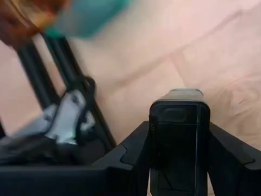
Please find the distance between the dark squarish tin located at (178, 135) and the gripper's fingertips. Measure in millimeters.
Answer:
~22 mm
